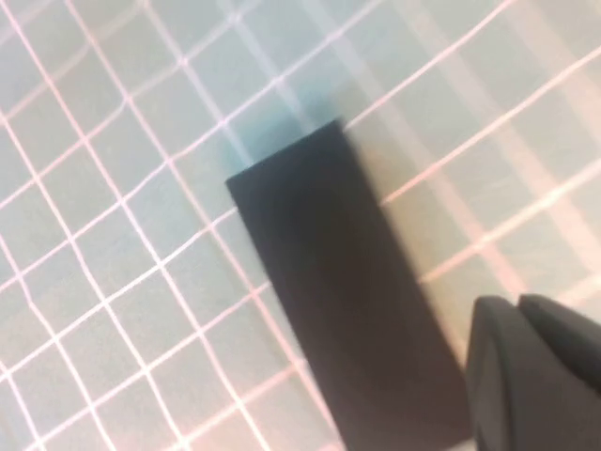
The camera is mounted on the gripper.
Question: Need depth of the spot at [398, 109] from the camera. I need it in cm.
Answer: 31.5 centimetres.

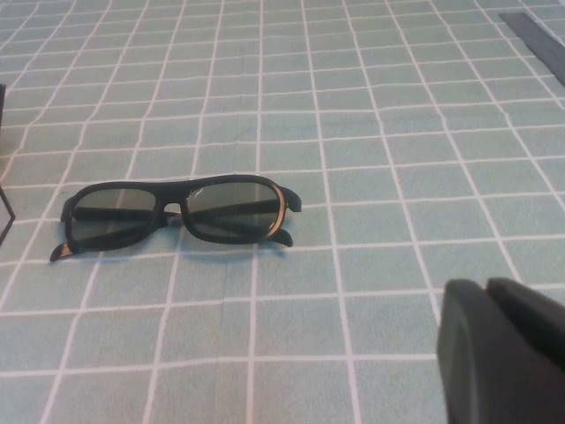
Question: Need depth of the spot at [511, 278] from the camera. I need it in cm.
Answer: 29.7 centimetres.

